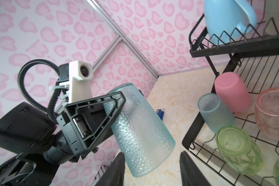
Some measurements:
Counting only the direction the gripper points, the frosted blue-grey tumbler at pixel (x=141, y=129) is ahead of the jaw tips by 0.050 m.
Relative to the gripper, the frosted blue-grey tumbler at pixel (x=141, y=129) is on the left.
